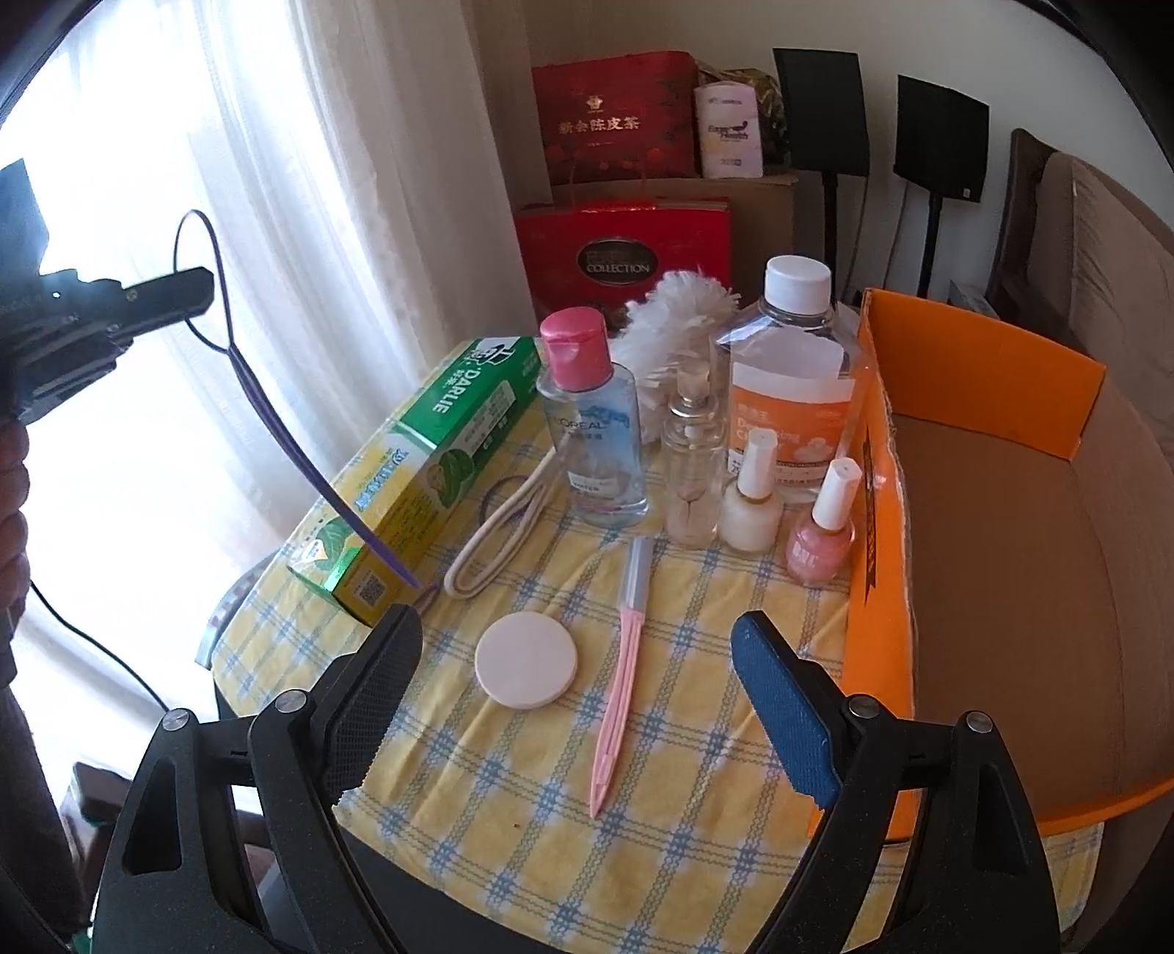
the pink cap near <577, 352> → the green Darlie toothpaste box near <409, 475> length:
13.0 centimeters.
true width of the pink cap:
2.6 centimeters.
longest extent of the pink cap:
3.6 centimeters.
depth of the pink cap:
17.8 centimeters.
